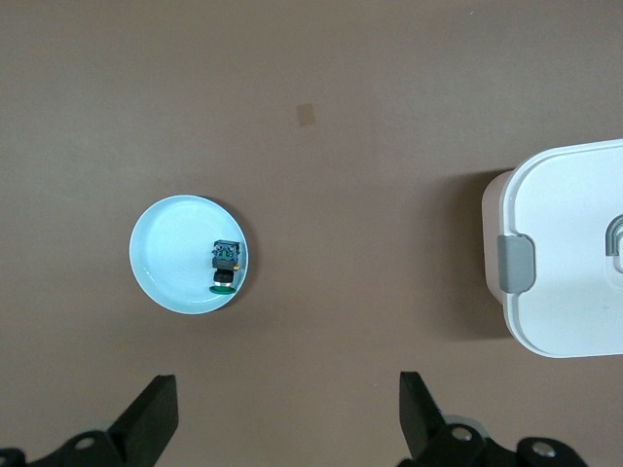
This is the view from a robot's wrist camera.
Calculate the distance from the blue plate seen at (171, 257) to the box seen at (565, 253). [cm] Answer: Approx. 52.8 centimetres
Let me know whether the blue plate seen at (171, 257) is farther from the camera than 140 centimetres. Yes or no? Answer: No
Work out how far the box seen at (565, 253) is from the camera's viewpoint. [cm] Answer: Approx. 40.6 centimetres
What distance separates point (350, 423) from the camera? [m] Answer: Approx. 0.613 metres
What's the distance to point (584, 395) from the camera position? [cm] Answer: Approx. 57.9 centimetres
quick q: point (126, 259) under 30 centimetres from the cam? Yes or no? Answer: No
